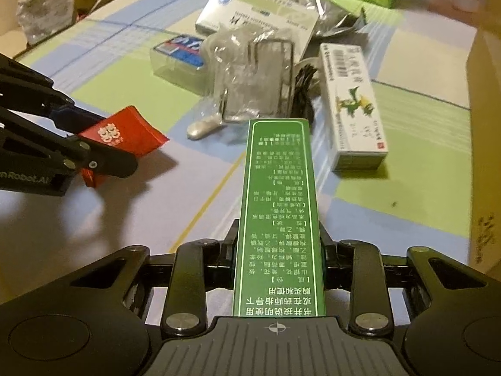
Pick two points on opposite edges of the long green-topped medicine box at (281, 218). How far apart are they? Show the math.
True size ≈ 2.6 cm
Endpoints: (240, 218), (317, 218)
Size in pixels = 317 - 240 = 77 px
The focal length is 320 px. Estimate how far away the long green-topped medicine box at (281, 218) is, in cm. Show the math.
Depth = focal length · true size / size in pixels = 320 · 2.6 / 77 = 10.8 cm
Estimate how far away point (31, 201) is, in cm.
19.7
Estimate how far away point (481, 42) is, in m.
0.30
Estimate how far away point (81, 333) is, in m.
0.05
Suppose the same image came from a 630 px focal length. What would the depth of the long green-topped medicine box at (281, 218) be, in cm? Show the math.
Depth = focal length · true size / size in pixels = 630 · 2.6 / 77 = 21.3 cm
